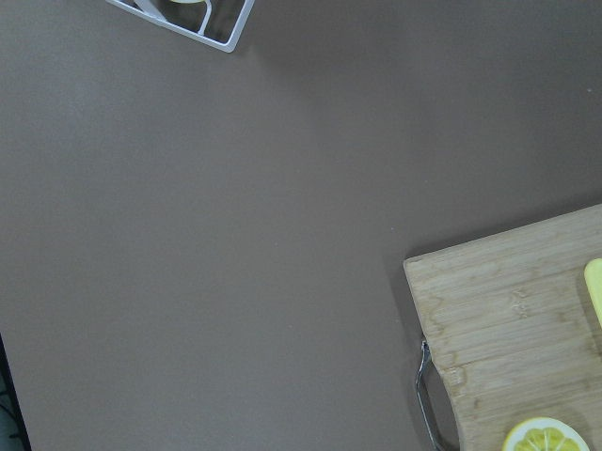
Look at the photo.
the spot at [237, 396] depth value ... 35.1 centimetres
the spot at [525, 271] depth ... 31.7 centimetres
the spot at [384, 417] camera depth ... 33.9 centimetres
camera range to the spot at [538, 142] ... 33.1 centimetres
spatial distance the spot at [237, 396] to the spot at [342, 329] ... 10.1 centimetres
the spot at [582, 116] distance from lens ... 32.8 centimetres
